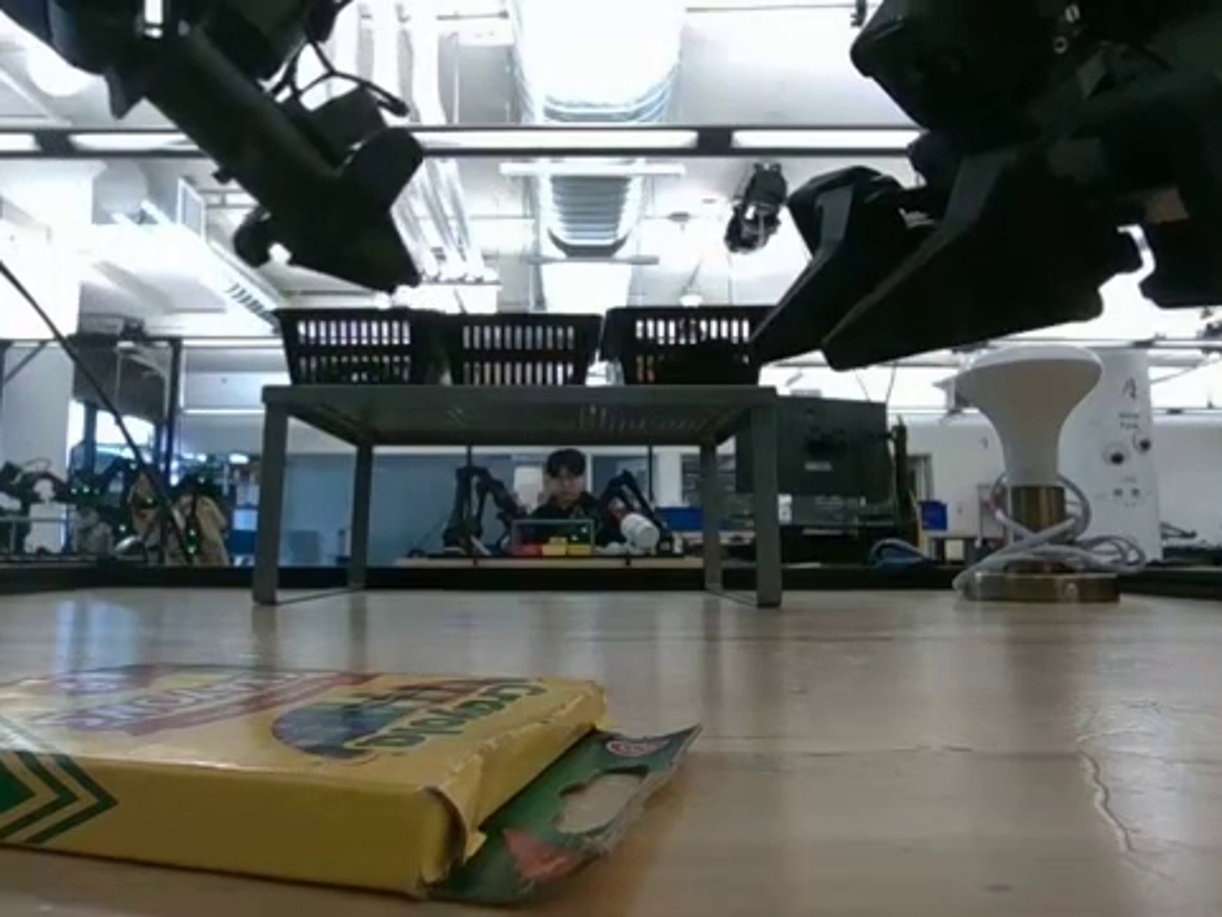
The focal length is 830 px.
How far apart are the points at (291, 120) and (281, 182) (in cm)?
4.0
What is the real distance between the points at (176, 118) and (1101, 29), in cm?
48.5
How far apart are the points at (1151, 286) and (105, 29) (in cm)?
52.6
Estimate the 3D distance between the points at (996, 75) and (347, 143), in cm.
41.2
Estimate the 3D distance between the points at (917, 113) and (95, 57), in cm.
46.6
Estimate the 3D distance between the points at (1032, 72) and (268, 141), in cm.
42.4
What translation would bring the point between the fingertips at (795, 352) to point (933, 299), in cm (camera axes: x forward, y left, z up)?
-2.9, -3.5, 1.3
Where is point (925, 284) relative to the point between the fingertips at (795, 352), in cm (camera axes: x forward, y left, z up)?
-3.1, -3.2, 1.7
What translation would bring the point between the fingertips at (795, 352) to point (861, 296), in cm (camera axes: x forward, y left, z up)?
3.5, -3.5, 2.6
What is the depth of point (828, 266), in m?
0.314
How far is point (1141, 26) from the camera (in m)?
0.292
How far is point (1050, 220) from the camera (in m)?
0.243
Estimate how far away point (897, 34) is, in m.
0.280
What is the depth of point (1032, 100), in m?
0.269
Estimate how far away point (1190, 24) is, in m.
0.286
